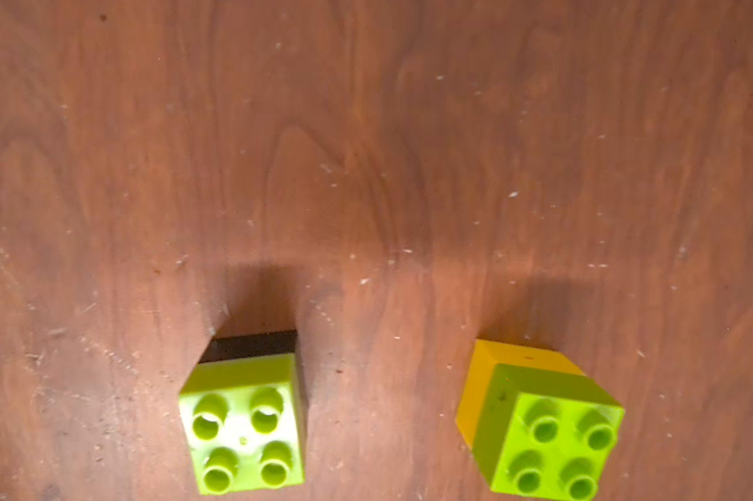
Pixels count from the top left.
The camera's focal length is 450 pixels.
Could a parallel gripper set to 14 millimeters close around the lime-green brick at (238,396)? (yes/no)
No.
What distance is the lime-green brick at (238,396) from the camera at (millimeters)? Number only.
122
